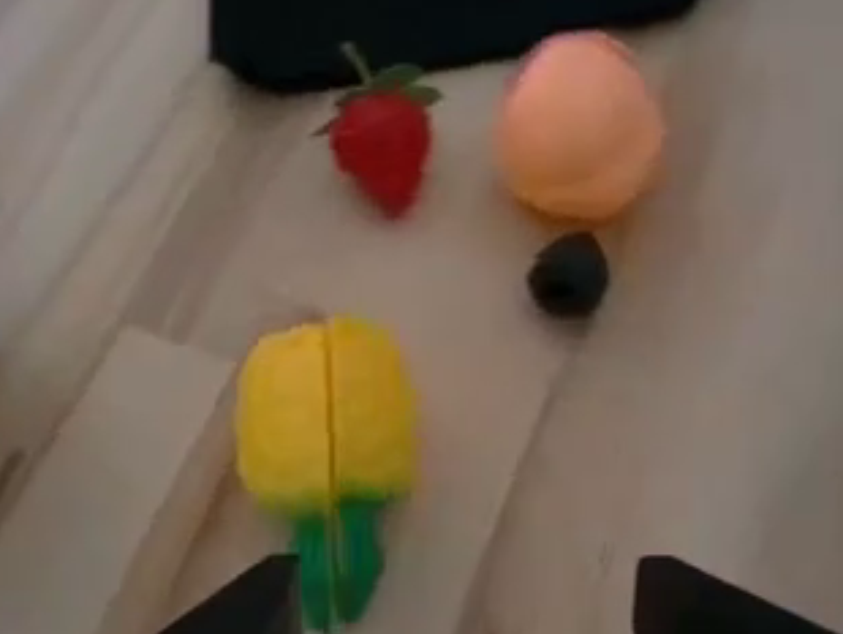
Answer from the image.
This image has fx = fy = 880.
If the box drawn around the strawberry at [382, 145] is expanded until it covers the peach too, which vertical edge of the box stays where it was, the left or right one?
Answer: left
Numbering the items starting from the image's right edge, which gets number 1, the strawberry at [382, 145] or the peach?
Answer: the peach
